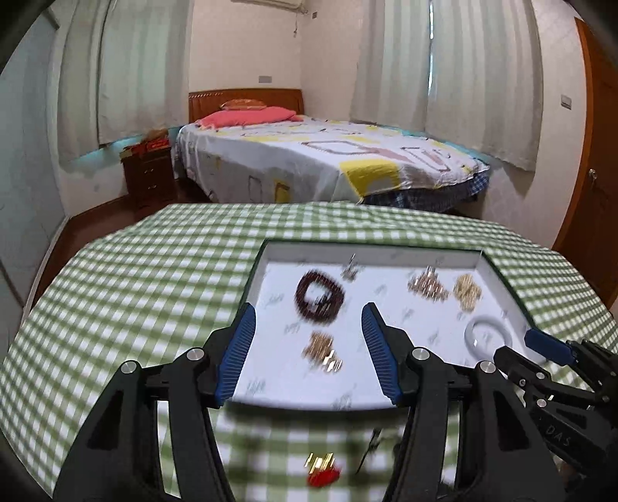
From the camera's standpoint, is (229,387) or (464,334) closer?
(229,387)

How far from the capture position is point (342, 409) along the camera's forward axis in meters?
0.156

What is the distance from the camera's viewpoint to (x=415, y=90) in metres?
1.374

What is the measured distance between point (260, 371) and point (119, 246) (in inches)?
14.19

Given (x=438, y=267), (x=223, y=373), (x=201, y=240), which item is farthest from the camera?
(x=201, y=240)

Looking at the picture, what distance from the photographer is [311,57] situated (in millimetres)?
2103

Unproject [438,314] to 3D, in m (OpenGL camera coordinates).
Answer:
(0.149, -0.076, -0.239)

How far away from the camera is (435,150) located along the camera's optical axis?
3.676 feet

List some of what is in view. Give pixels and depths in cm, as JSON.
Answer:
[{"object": "checked tablecloth", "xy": [162, 266], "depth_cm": 29.8}]

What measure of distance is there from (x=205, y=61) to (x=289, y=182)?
2.155 metres

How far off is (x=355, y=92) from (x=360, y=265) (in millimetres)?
2129

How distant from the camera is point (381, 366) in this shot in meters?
0.083

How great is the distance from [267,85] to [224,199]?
190.6 cm

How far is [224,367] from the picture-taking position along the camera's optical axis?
71mm

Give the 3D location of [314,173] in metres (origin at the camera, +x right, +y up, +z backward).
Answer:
(0.013, 0.187, -0.570)

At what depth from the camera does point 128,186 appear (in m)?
1.489

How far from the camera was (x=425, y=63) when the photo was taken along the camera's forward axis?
3.978 ft

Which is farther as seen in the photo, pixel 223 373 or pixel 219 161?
pixel 219 161
